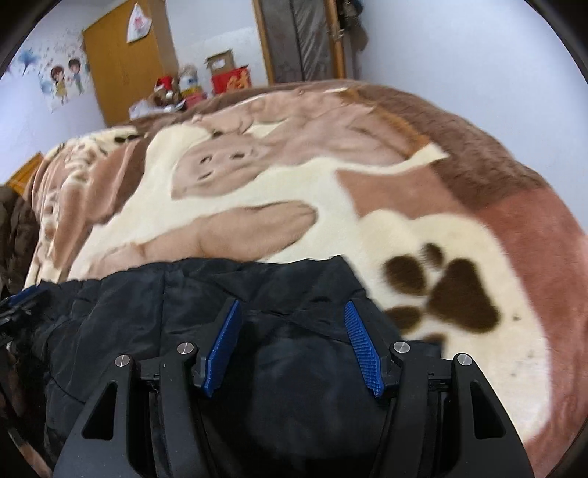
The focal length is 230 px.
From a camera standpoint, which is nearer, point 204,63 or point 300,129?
point 300,129

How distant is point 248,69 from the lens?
1.87 meters

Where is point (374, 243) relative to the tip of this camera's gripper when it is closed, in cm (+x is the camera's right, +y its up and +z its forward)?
(7.9, 3.9, 8.3)

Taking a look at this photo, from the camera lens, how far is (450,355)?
12.8 centimetres

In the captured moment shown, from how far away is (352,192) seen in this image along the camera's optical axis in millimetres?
265

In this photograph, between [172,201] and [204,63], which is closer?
[172,201]

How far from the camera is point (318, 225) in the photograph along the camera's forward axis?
25.3 centimetres

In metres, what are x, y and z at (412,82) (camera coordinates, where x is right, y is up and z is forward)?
(0.885, 1.212, 1.165)

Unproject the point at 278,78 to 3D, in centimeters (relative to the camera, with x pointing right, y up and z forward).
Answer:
(-16.9, 207.0, 222.2)

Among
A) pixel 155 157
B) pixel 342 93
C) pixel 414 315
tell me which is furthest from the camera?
pixel 342 93

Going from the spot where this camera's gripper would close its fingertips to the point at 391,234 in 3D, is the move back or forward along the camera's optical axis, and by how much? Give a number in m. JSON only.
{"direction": "forward", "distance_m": 0.080}

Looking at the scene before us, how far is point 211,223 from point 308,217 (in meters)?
0.13

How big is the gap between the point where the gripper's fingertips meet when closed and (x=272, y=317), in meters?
0.01

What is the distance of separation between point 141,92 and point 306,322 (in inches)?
94.38

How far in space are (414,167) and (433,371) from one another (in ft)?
1.04

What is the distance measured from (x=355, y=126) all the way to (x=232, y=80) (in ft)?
7.17

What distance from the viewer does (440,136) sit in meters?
0.31

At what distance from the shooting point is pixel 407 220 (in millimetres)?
222

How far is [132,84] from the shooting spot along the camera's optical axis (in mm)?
1291

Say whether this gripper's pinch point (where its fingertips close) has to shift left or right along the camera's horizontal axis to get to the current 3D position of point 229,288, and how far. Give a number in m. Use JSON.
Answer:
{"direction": "left", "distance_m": 0.041}

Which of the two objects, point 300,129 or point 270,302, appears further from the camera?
point 300,129

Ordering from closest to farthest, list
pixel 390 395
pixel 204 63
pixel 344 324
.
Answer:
pixel 390 395 → pixel 344 324 → pixel 204 63

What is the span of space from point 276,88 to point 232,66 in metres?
1.66

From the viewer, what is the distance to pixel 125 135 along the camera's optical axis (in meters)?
0.55

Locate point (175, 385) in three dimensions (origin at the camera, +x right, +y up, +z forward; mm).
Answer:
(-37, -43, 54)

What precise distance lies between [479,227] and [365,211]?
135 mm

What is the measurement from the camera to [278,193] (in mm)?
315
